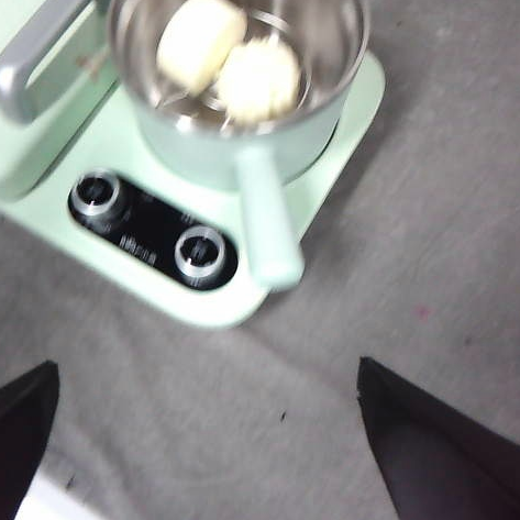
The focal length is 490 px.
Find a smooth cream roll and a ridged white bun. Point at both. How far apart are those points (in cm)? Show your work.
Smooth cream roll: at (199, 41), depth ≈ 31.0 cm
Ridged white bun: at (260, 81), depth ≈ 30.8 cm
Difference in the image plane ≈ 4.6 cm
Depth difference = 31.0 - 30.8 = 0.2 cm
Straight-line distance = sqrt(difference in the image plane^2 + depth difference^2) = sqrt(4.6^2 + 0.2^2) = 4.6 cm
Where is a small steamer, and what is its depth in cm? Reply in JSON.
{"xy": [221, 148], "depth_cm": 29.2}
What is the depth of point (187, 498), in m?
0.347
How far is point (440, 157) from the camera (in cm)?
41.8
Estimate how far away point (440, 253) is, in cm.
39.3
